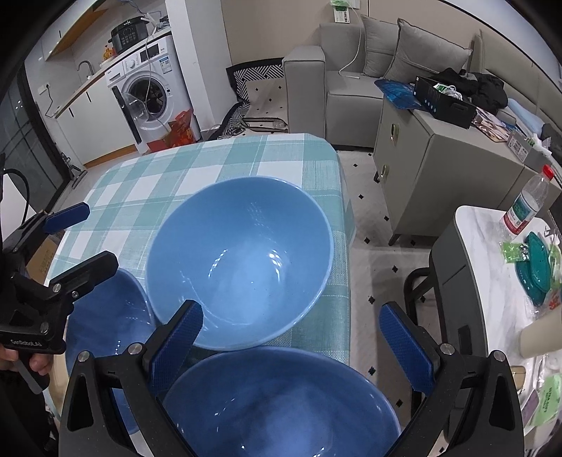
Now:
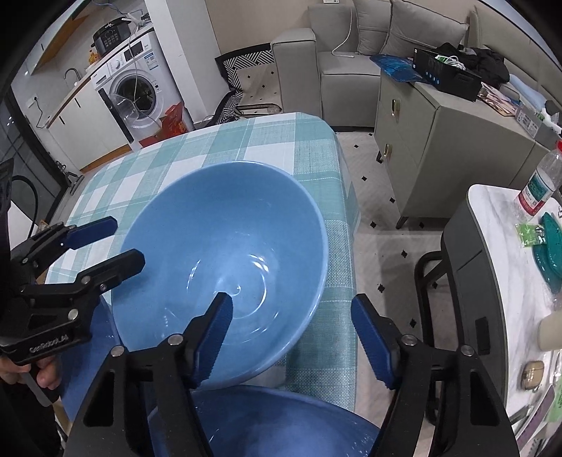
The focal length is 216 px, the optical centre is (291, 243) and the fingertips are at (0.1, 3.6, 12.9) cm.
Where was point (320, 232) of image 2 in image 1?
[329, 236]
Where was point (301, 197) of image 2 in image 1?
[314, 209]
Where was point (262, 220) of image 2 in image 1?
[279, 226]
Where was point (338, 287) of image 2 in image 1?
[336, 285]
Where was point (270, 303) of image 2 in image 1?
[282, 293]
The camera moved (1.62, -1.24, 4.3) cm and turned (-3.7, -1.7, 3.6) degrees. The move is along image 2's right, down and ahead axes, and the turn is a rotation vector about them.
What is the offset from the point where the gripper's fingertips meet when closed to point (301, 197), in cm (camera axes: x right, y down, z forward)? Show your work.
In image 1: (314, 209)
Lens distortion: too large to triangulate
Estimated depth: about 13.7 cm
Right of the camera = (x - centre x) * depth / focal length = (301 - 291) * 13.7 / 216 = 0.6 cm
Down from the camera = (y - centre y) * depth / focal length = (197 - 243) * 13.7 / 216 = -2.9 cm
From the fingertips = (right, down, depth) - fingertips = (0.6, -2.9, 13.7) - (0.1, 3.6, 12.9) = (0.5, -6.5, 0.8) cm
Would the fingertips close on that exact spot? no
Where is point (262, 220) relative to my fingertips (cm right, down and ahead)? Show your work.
In image 1: (279, 226)
Lens distortion: small
Corrected for the turn = (279, 226) rotated by (3.7, 1.7, -3.6) degrees = (284, 213)
Shift in x = 284 - 262 = 22 px
Pixels from centre = 284 - 291 = -7 px
Depth = (focal length * move right - pixels from centre * move ahead) / shift = (216 * 1.62 - (-7) * 4.3) / 22 = (349.92 - (-30.1)) / 22 = 380.02 / 22 = 17.3 cm
Right of the camera = (x - centre x) * depth / focal length = (262 - 291) * 17.3 / 216 = -2.3 cm
Down from the camera = (y - centre y) * depth / focal length = (220 - 243) * 17.3 / 216 = -1.8 cm
From the fingertips = (right, down, depth) - fingertips = (-2.3, -1.8, 17.3) - (0.1, 3.6, 12.9) = (-2.4, -5.4, 4.4) cm
Would the fingertips close on that exact spot? no
